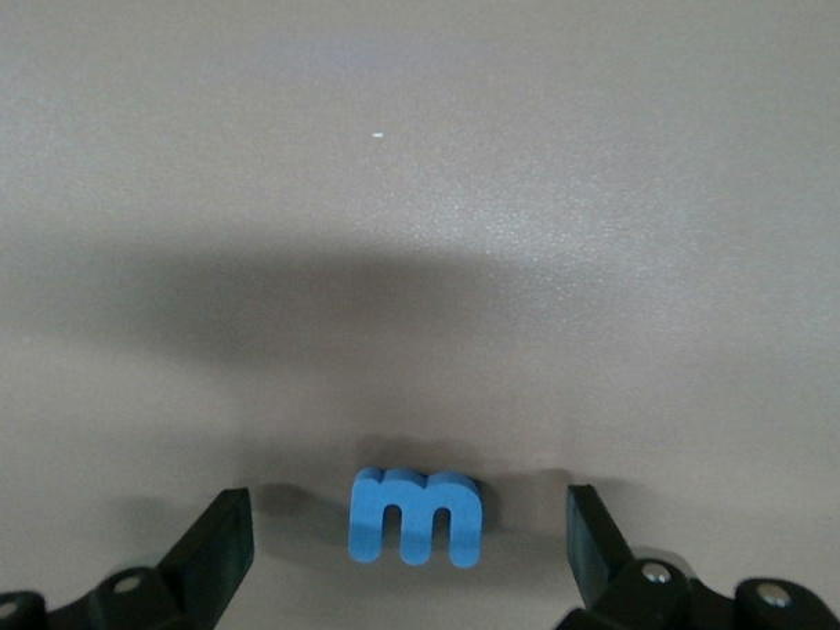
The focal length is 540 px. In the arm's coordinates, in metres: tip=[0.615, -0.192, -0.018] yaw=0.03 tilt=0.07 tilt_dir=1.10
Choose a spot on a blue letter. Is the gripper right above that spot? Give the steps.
Blue letter: pixel (413, 516)
Where the gripper would land: (410, 495)
Gap right in the picture: about 0.001 m
Gap up in the picture: about 0.004 m
Picture right, in the arm's axes = (cos(yaw), sin(yaw)) = (cos(0.03), sin(0.03)) = (1.000, 0.030)
Picture up, in the arm's axes = (-sin(yaw), cos(yaw)) = (-0.030, 1.000)
Move = gap right * picture right + gap up * picture up = 0.001 * (1.000, 0.030) + 0.004 * (-0.030, 1.000) = (0.001, 0.004) m
Target = tip + move = (0.615, -0.192) + (0.001, 0.004) = (0.616, -0.188) m
Length of the move = sqrt(0.001^2 + 0.004^2) = 0.004 m
Lined up (within 0.02 m)? 0.004 < 0.02, so yes
